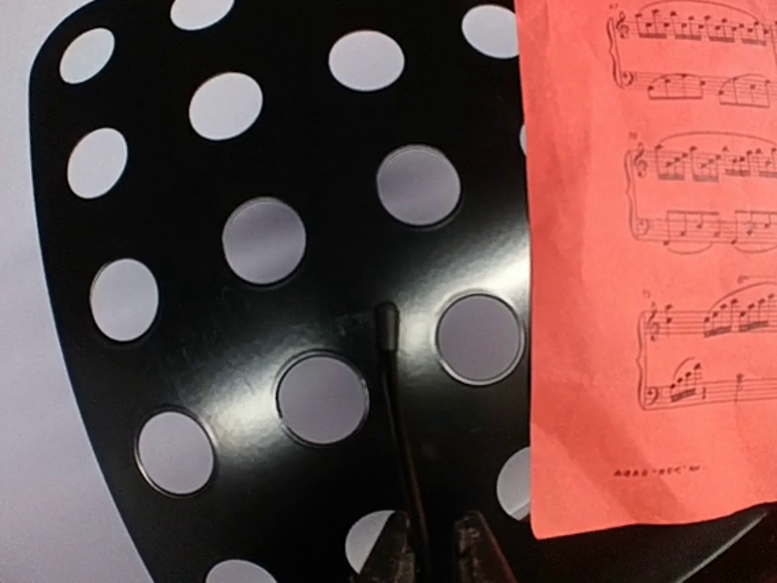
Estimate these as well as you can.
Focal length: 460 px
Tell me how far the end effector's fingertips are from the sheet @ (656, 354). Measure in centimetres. 8.1 centimeters
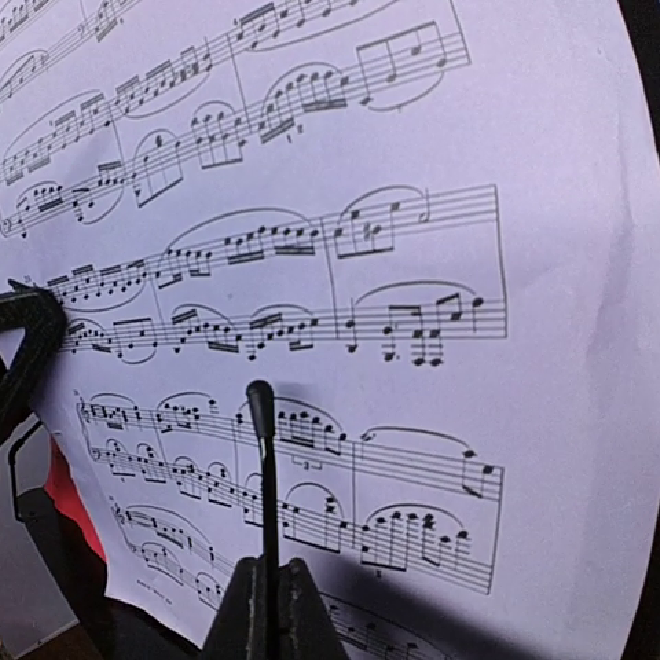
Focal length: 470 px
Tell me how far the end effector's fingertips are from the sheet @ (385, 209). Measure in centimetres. 7.9 centimeters
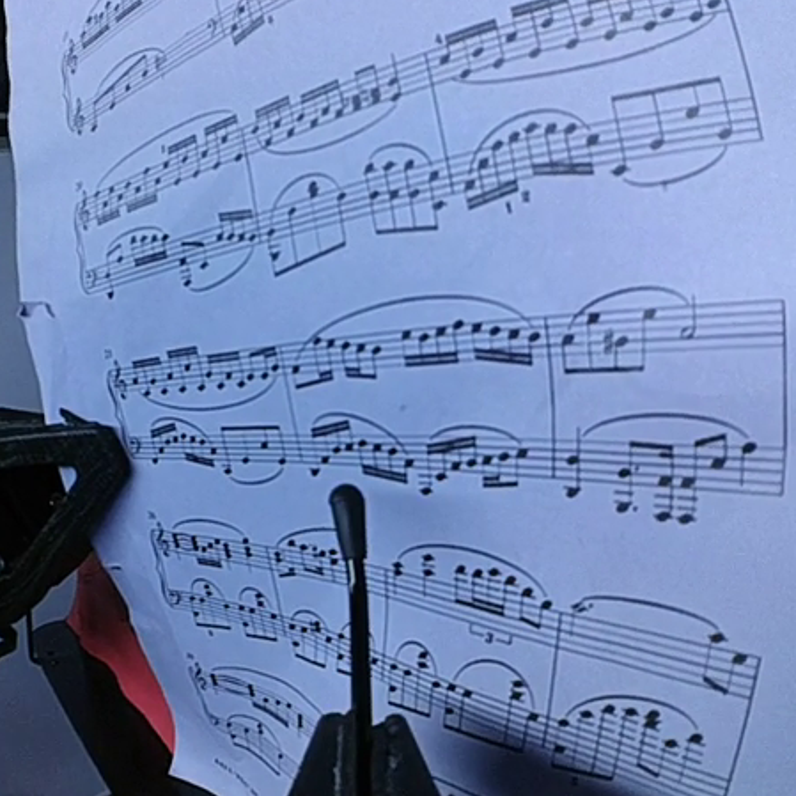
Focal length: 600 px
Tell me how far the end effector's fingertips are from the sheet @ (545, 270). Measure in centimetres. 8.0 centimeters
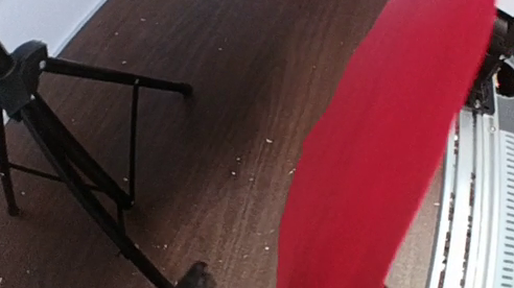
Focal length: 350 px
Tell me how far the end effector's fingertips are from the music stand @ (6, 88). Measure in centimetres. 22.0 centimeters
